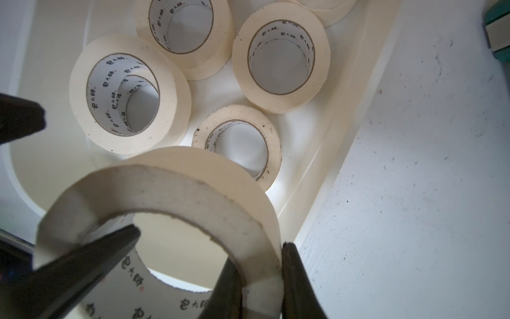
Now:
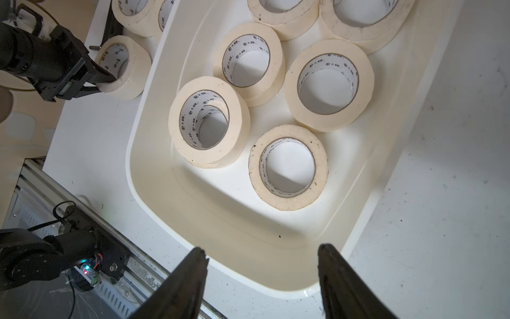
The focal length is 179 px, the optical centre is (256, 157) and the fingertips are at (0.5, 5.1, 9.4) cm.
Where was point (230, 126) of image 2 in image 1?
[162, 106]
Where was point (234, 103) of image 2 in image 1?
[166, 74]
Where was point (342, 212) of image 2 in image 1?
[294, 200]
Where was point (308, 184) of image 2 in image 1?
[260, 172]
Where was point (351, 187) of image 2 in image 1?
[304, 173]
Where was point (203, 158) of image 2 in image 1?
[128, 147]
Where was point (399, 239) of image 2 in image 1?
[344, 218]
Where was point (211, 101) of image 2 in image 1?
[136, 69]
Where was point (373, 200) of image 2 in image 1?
[326, 185]
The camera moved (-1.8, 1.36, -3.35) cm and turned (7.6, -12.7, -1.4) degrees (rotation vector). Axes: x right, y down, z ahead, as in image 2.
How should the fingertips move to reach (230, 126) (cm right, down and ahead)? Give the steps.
In image 1: (162, 106)
Lens distortion: small
Corrected for the turn = (162, 106) rotated by (-7.6, 12.7, 1.4) degrees = (211, 132)
Disparity in x = 211 - 230 = -19 px
Pixels from centre = 211 - 256 = -45 px
Depth = (focal length · move right - pixels from centre · move ahead) / disparity = (179 · (-1.8) - (-45) · (-3.35)) / (-19) = (-322.2 - 150.75) / (-19) = -472.95 / (-19) = 24.9 cm
Right of the camera ≈ -3.6 cm
Down from the camera ≈ -4.0 cm
Offset = (right, down, depth) - fingertips = (-3.6, -4.0, 24.9) - (0.5, 5.1, 9.4) = (-4.1, -9.1, 15.5) cm
Between the fingers? no
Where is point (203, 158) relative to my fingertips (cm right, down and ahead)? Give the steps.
In image 1: (128, 147)
Lens distortion: small
Corrected for the turn = (128, 147) rotated by (-7.6, 12.7, 1.4) degrees = (180, 168)
Disparity in x = 180 - 203 = -23 px
Pixels from centre = 180 - 256 = -76 px
Depth = (focal length · move right - pixels from centre · move ahead) / disparity = (179 · (-1.8) - (-76) · (-3.35)) / (-23) = (-322.2 - 254.6) / (-23) = -576.8 / (-23) = 25.1 cm
Right of the camera = (x - centre x) · depth / focal length = (203 - 256) · 25.1 / 179 = -7.4 cm
Down from the camera = (y - centre y) · depth / focal length = (158 - 157) · 25.1 / 179 = 0.1 cm
Offset = (right, down, depth) - fingertips = (-7.4, 0.1, 25.1) - (0.5, 5.1, 9.4) = (-7.9, -5.0, 15.7) cm
Between the fingers? no
